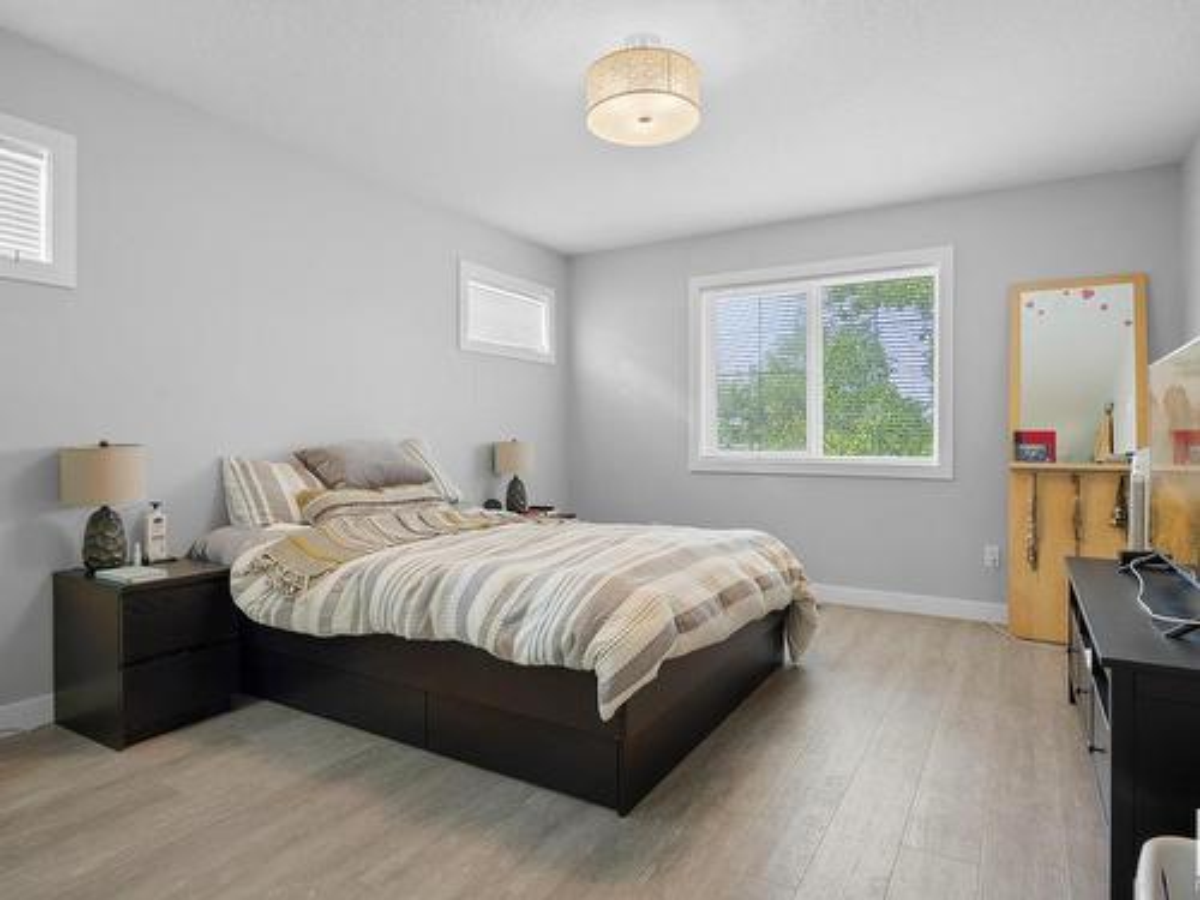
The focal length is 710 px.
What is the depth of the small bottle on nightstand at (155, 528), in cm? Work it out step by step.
Endpoints: (153, 501), (155, 562)
Actual size ≈ 25.9 cm
Size in pixels = √((155 - 153)² + (562 - 501)²) = 61 px
Distance from the camera = focal length × actual size / size in pixels = 710 × 25.9 / 61 = 301.5 cm
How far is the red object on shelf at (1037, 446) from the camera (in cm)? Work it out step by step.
Endpoints: (1013, 446), (1056, 446)
Actual size ≈ 24.9 cm
Size in pixels = 1056 - 1013 = 43 px
Distance from the camera = focal length × actual size / size in pixels = 710 × 24.9 / 43 = 411.1 cm
